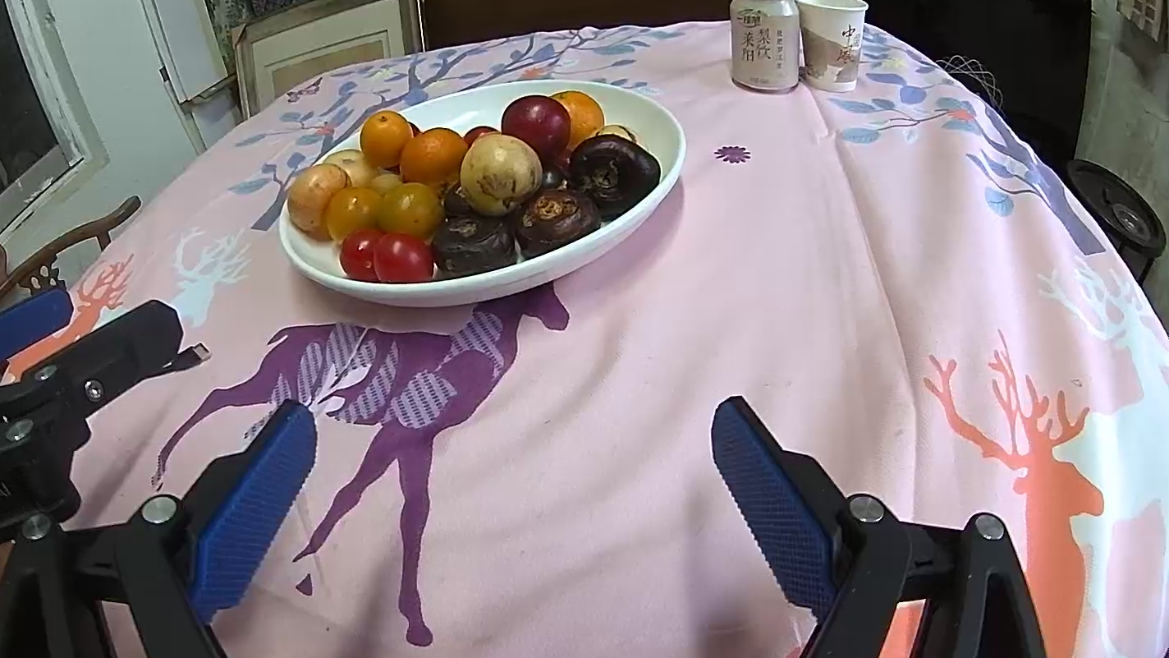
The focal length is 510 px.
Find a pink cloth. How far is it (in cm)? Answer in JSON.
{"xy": [537, 578], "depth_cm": 14.4}
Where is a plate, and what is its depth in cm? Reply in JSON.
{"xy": [473, 108], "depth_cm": 40.5}
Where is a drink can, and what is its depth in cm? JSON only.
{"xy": [765, 18], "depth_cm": 35.3}
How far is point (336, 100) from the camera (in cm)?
56.2
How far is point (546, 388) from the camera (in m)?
0.205
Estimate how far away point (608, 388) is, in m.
0.199
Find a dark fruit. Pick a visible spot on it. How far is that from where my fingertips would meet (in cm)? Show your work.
Where the fingertips would meet: pixel (519, 402), depth ≈ 12.9 cm
Dark fruit: pixel (537, 118), depth ≈ 26.0 cm
Ahead = object depth - fingertip depth = 26.0 - 12.9 = 13.1 cm
Right of the fingertips ≈ 1.0 cm
Down from the fingertips ≈ -11.3 cm
Total distance = √(ahead² + right² + down²) = √(13.1² + 1.0² + (-11.3)²) = 17.3 cm
